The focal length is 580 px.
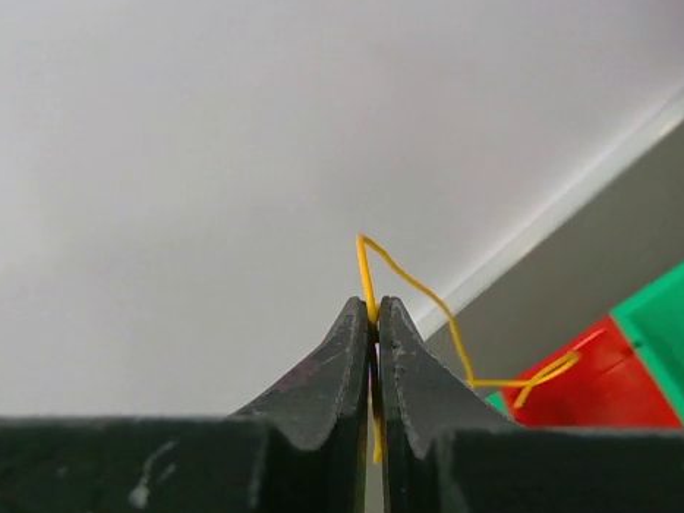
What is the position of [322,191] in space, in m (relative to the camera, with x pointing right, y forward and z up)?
(-0.017, 0.542, 0.062)

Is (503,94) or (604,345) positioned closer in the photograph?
(604,345)

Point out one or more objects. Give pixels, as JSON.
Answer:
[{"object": "yellow cable", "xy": [435, 301]}]

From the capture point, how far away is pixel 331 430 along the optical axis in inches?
2.72

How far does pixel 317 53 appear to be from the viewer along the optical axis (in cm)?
44.2

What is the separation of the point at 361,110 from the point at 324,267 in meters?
0.19

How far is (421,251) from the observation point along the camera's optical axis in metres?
0.64

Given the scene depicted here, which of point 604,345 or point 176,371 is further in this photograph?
point 176,371

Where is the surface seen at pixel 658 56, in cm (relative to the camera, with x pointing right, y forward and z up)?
(30.8, 52.3, 19.5)

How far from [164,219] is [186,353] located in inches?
7.91

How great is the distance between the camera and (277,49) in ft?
1.42

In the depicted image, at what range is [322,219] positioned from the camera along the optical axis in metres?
0.57

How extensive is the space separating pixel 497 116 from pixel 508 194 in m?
0.11

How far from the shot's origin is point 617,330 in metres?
0.45

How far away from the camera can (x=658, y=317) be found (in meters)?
0.46

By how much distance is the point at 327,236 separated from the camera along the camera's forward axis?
58.6 centimetres

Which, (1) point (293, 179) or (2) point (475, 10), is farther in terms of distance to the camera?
(1) point (293, 179)

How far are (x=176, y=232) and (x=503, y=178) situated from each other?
329 mm
